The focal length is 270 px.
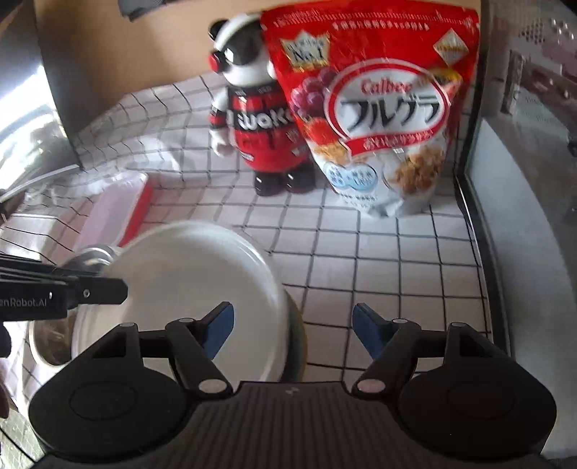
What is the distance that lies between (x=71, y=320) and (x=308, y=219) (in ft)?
1.167

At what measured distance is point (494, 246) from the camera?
0.219 meters

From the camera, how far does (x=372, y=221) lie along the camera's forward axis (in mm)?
319

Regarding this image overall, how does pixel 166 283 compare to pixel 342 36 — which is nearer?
pixel 166 283

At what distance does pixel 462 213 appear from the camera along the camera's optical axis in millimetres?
302

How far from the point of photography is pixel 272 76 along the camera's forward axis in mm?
237

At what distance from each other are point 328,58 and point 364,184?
14.0cm

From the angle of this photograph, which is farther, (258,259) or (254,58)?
(254,58)

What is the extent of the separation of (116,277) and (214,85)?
34.3 centimetres

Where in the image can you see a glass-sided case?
(523, 180)

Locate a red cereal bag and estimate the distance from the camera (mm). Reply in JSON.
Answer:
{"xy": [378, 109], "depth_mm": 238}

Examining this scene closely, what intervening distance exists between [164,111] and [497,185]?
1.702 feet

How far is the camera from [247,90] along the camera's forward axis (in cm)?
25.3

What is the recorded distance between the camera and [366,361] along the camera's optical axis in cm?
21.8

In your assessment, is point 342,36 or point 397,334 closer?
point 397,334

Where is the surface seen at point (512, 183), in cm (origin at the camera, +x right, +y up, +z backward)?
(20.4, 5.5, -18.3)

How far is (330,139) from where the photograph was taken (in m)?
0.260

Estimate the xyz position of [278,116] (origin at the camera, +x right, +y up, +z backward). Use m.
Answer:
(-0.015, 0.139, -0.272)

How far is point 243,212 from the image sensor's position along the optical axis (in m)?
0.364
